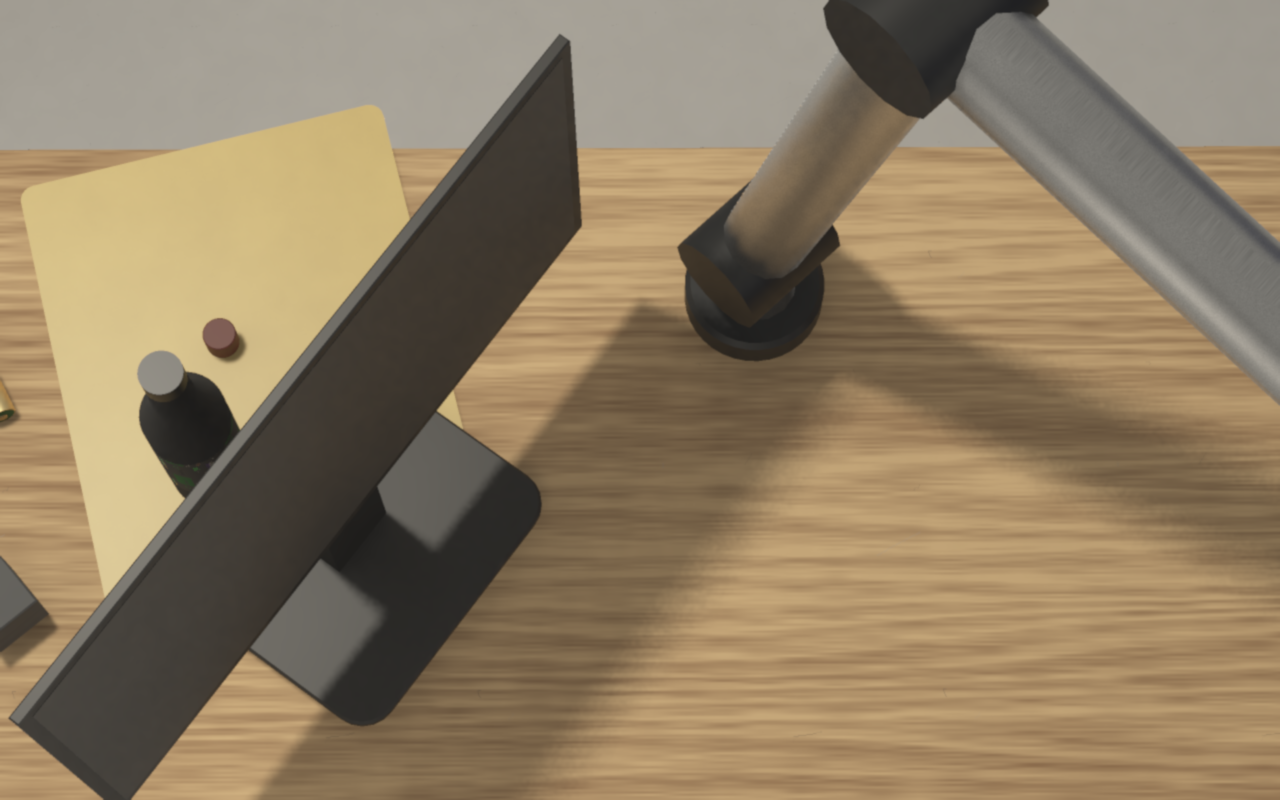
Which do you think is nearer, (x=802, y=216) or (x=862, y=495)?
(x=802, y=216)

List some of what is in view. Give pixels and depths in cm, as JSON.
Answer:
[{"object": "monitor", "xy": [330, 476], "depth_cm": 181.0}]

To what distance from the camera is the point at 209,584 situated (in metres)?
1.720

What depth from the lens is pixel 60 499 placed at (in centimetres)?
205.8

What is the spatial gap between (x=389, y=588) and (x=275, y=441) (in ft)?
1.262

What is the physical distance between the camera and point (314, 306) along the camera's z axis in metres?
2.098

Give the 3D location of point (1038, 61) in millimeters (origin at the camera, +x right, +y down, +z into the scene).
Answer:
(199, -169, 1415)

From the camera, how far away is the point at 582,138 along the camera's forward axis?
3.069 meters

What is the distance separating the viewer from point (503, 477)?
204.9 centimetres

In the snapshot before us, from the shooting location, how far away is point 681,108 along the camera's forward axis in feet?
10.100

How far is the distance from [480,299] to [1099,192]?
0.561 metres

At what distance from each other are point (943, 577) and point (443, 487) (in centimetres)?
36.6

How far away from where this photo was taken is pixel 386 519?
6.693ft

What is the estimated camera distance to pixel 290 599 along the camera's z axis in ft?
6.638

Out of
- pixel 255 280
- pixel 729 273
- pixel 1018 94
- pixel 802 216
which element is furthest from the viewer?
pixel 255 280

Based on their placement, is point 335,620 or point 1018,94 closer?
point 1018,94

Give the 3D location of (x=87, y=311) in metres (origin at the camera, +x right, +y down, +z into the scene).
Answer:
(-0.409, -0.065, 2.097)

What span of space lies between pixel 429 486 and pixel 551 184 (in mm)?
301
